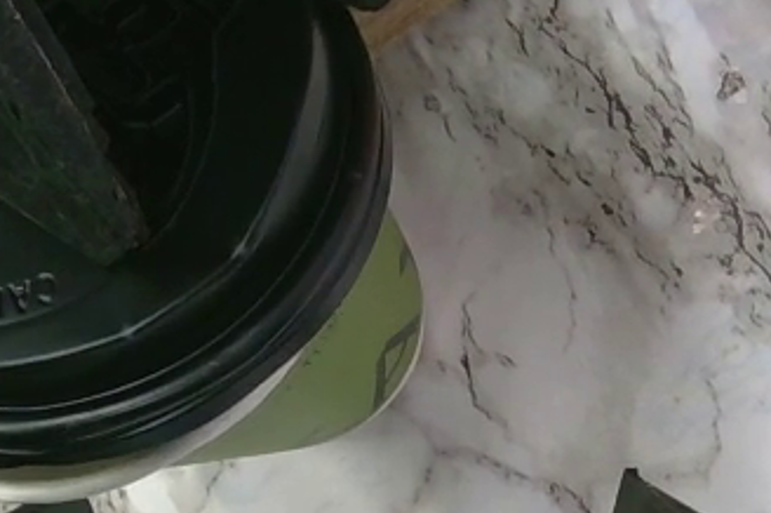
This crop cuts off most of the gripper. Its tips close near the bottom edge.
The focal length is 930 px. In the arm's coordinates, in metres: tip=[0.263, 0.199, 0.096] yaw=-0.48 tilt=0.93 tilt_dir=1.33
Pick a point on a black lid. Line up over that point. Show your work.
Black lid: pixel (8, 349)
Spot straight below the gripper: (464, 473)
Gap right in the image ≈ -0.024 m
Gap up in the image ≈ 0.024 m
Image right, in the arm's axes = (cos(yaw), sin(yaw)) = (cos(-0.48), sin(-0.48)) = (0.887, -0.462)
Image up, in the arm's axes = (-sin(yaw), cos(yaw)) = (0.462, 0.887)
Move = gap right × image right + gap up × image up = -0.024 × (0.887, -0.462) + 0.024 × (0.462, 0.887) = (-0.010, 0.032) m
New position = tip + move = (0.263, 0.199) + (-0.010, 0.032) = (0.253, 0.231) m
Length of the move = √((-0.010)² + 0.032²) = 0.034 m
Lined up to begin with (within 0.02 m)? 0.034 ≥ 0.02, so no
